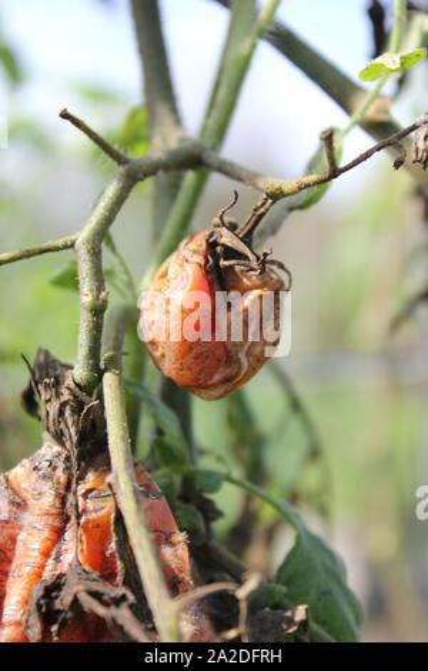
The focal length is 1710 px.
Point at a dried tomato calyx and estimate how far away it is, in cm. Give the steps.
Pixel: (240, 241)
Endpoints: (220, 210), (286, 290)
Apparent span = √((286 − 220)² + (290 − 210)²) = 104 px
Physical span ≈ 2.5 cm
Depth = focal length × physical span / apparent span = 1710 × 2.5 / 104 = 41.1 cm
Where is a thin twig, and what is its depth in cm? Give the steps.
Pixel: (131, 498)
Endpoints: (117, 324), (166, 641)
Apparent span = √((166 − 117)² + (641 − 324)²) = 321 px
Physical span ≈ 6.9 cm
Depth = focal length × physical span / apparent span = 1710 × 6.9 / 321 = 36.8 cm
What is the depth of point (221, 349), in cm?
42.2
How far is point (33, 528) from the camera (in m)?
0.403
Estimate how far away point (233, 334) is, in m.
0.423
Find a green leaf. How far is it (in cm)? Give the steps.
Pixel: (313, 574)
Endpoints: (230, 476), (354, 640)
Apparent span = √((354 − 230)² + (640 − 476)²) = 206 px
Physical span ≈ 5.9 cm
Depth = focal length × physical span / apparent span = 1710 × 5.9 / 206 = 49.0 cm
